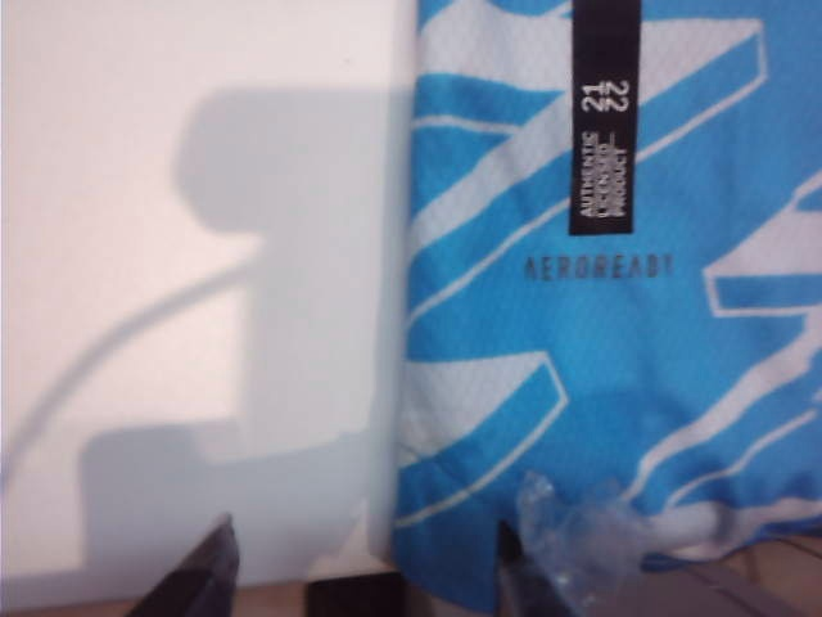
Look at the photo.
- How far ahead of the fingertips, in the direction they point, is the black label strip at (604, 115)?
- 6.9 cm
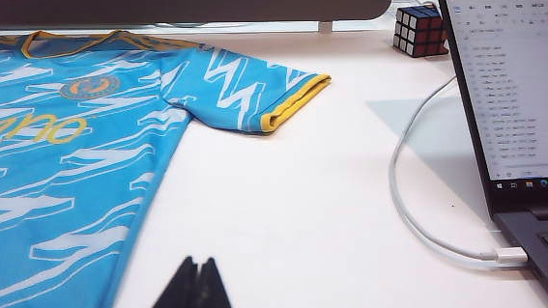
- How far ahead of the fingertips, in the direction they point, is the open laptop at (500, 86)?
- 24.4 cm
